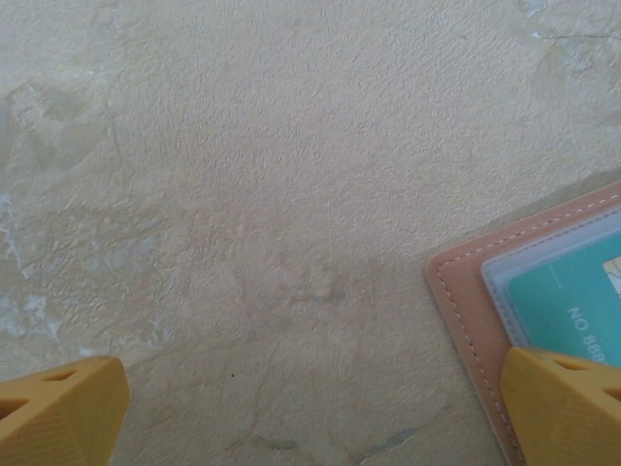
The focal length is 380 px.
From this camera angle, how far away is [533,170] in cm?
10.4

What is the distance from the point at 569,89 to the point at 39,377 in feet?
0.50

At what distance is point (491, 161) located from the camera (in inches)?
4.14

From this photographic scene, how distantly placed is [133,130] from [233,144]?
3.1 cm

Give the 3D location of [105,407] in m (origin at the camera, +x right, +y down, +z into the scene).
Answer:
(-0.047, 0.041, 0.087)

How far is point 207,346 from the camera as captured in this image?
4.08 inches

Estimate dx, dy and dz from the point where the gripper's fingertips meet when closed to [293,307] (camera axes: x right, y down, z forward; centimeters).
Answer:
(-0.4, -1.3, 1.0)

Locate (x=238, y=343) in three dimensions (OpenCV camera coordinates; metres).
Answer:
(-0.019, 0.031, 0.103)

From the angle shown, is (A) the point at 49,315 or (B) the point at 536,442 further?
(A) the point at 49,315

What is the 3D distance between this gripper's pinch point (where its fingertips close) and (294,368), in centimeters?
0.9

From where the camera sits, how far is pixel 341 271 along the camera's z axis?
0.341 feet

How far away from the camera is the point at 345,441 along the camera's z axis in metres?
0.10

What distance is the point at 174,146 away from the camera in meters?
0.11

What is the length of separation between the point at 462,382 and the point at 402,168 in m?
0.06

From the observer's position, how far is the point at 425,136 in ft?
0.35

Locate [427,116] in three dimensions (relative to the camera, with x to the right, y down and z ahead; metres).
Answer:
(0.035, -0.033, 0.108)

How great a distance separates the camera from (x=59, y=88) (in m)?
0.12

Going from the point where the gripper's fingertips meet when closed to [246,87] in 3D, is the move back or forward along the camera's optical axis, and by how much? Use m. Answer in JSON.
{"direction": "forward", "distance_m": 0.019}

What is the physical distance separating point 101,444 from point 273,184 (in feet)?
0.25

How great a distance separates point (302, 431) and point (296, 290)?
37mm

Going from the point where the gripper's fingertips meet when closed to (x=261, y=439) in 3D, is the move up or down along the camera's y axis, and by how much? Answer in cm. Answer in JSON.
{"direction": "down", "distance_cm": 2.1}

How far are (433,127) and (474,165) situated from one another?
16 mm

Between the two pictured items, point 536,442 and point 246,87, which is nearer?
point 536,442

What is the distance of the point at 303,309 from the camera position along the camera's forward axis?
0.339 ft
